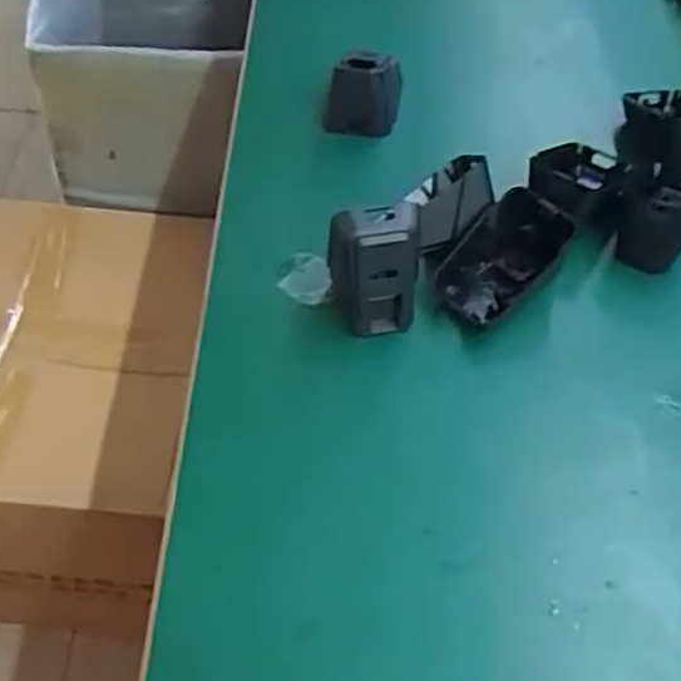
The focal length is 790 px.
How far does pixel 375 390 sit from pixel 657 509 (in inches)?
5.34

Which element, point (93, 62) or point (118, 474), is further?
point (93, 62)

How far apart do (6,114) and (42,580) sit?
114.1cm

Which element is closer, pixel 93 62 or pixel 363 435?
pixel 363 435

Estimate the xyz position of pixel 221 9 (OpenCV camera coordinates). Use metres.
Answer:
(-0.162, -0.452, 1.092)

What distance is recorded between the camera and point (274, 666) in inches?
11.96

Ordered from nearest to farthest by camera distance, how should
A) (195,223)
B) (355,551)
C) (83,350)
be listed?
(355,551)
(83,350)
(195,223)

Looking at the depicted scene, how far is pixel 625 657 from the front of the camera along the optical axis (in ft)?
0.965

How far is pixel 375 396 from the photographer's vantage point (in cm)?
37.3

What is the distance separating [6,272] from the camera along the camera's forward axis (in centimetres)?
96.0

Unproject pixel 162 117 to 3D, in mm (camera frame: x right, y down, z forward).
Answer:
(-180, -227, 813)

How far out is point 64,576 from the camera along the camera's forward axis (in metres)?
0.829

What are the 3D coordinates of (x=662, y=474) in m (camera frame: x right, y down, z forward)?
(0.142, 0.059, 0.340)

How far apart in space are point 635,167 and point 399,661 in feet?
0.959

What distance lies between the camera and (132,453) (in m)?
0.722

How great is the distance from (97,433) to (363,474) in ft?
1.522

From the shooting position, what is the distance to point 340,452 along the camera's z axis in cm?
35.6

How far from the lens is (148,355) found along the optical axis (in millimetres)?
792

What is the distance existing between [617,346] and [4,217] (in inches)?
30.71

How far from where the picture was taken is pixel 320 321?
1.311ft

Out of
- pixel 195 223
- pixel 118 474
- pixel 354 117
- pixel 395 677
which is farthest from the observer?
pixel 195 223

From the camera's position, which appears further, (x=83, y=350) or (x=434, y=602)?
(x=83, y=350)

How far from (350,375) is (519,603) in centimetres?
13.1
